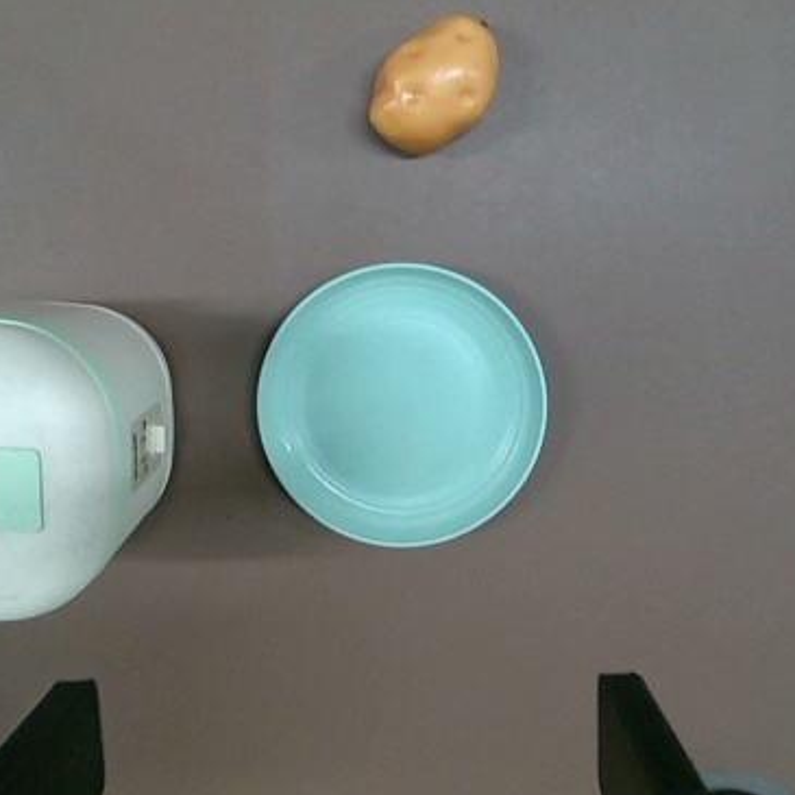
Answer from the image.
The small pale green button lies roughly 326 millimetres from the fingertips.
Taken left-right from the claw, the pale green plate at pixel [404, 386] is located 3 millimetres to the right.
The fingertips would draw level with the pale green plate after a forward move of 443 millimetres.
